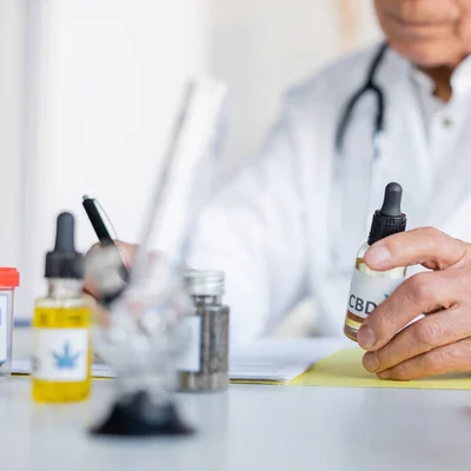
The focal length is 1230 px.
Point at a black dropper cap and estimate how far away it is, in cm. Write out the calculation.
Position in the image: (64, 252)
Endpoints: (64, 278), (65, 213)
Apparent size = sqrt((65 - 64)**2 + (278 - 213)**2) = 65 px
Actual size ~ 3.7 cm
Distance from the camera = focal length * actual size / apparent size = 1230 * 3.7 / 65 = 70.0 cm
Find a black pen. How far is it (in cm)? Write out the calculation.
Position in the image: (103, 231)
Endpoints: (84, 196), (127, 282)
Apparent size = sqrt((127 - 84)**2 + (282 - 196)**2) = 96 px
Actual size ~ 6.7 cm
Distance from the camera = focal length * actual size / apparent size = 1230 * 6.7 / 96 = 85.8 cm
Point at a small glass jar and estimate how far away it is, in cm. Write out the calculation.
Position in the image: (206, 334)
Endpoints: (204, 391), (209, 271)
Apparent size = sqrt((209 - 204)**2 + (391 - 271)**2) = 120 px
Actual size ~ 7.5 cm
Distance from the camera = focal length * actual size / apparent size = 1230 * 7.5 / 120 = 76.9 cm
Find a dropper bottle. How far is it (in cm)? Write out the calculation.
Position in the image: (62, 326)
Endpoints: (60, 402), (65, 213)
Apparent size = sqrt((65 - 60)**2 + (402 - 213)**2) = 189 px
Actual size ~ 11.0 cm
Distance from the camera = focal length * actual size / apparent size = 1230 * 11.0 / 189 = 71.6 cm
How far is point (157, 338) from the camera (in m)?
0.638
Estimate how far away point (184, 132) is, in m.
0.643
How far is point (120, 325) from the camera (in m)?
0.644
